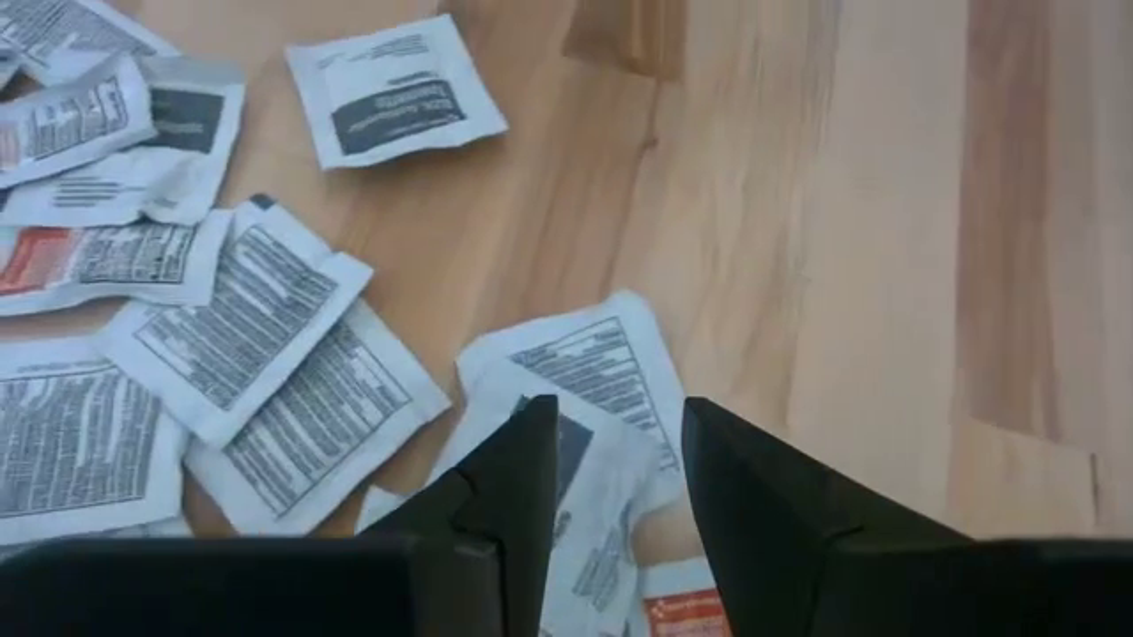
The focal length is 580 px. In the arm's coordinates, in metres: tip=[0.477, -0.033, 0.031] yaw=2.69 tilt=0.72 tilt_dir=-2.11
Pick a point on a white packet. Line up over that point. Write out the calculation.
White packet: at (593, 399)
Where the gripper would land: (598, 443)
Offset right in the image ≈ -0.001 m
Offset up in the image ≈ 0.011 m
Image right, in the arm's axes = (cos(yaw), sin(yaw)) = (cos(2.69), sin(2.69)) = (-0.900, 0.436)
Image up, in the arm's axes = (-sin(yaw), cos(yaw)) = (-0.436, -0.900)
Move = offset right * image right + offset up * image up = -0.001 * (-0.900, 0.436) + 0.011 * (-0.436, -0.900) = (-0.004, -0.010) m
New position = tip + move = (0.477, -0.033) + (-0.004, -0.010) = (0.473, -0.043) m
Length of the move = sqrt((-0.004)^2 + (-0.010)^2) = 0.011 m
Lined up already (within 0.02 m)? 0.011 < 0.02, so yes
